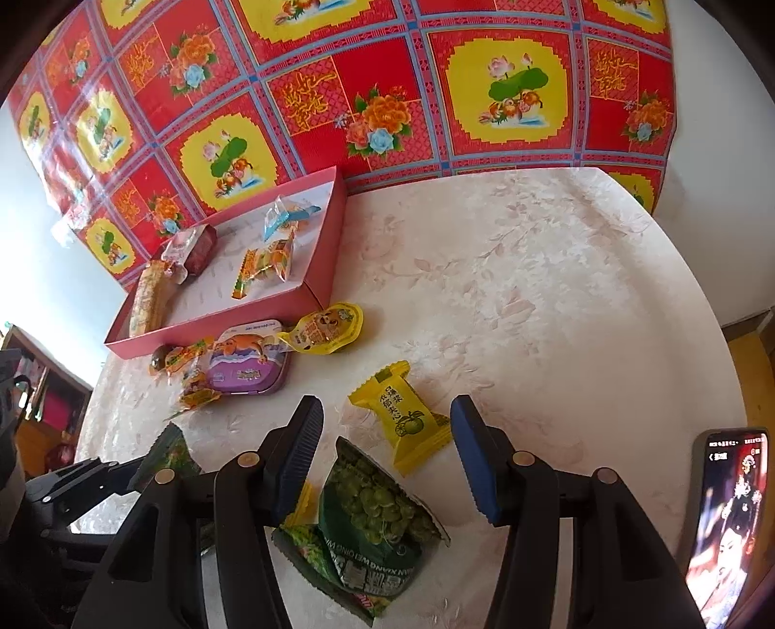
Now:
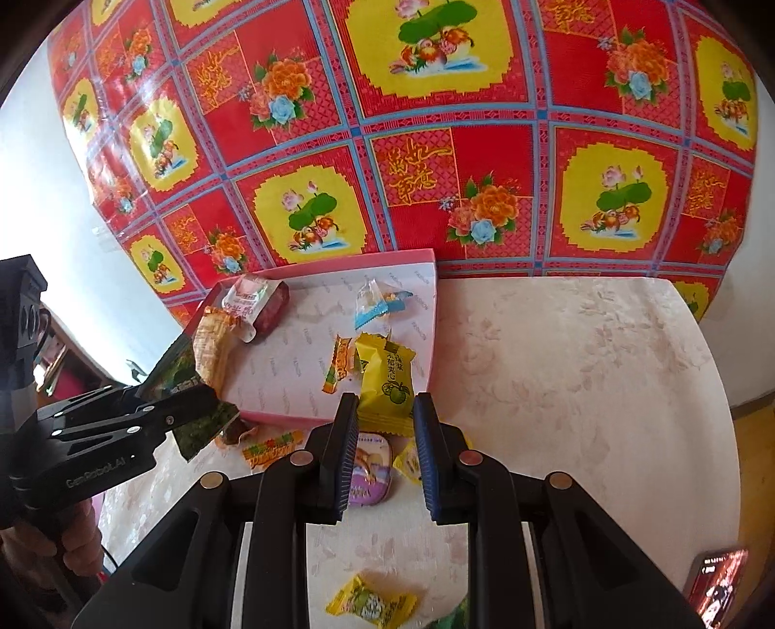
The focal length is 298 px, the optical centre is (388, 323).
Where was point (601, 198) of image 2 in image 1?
[492, 88]
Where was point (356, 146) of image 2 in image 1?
[255, 90]
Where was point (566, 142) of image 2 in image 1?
[442, 44]
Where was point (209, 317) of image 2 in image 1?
[148, 269]
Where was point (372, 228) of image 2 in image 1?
[280, 159]
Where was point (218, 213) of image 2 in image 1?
[154, 179]
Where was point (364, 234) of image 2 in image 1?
[274, 167]
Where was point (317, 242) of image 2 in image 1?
[237, 184]
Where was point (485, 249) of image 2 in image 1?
[387, 158]
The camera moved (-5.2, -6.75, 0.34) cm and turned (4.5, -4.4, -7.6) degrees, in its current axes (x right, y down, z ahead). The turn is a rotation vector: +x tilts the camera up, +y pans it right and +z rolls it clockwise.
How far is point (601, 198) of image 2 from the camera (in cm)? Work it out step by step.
In image 1: (492, 88)
Lens distortion: too large to triangulate
Depth ≈ 19.1 cm
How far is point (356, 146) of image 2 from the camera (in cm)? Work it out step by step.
In image 1: (255, 90)
Lens distortion: too large to triangulate
Depth ≈ 21.1 cm
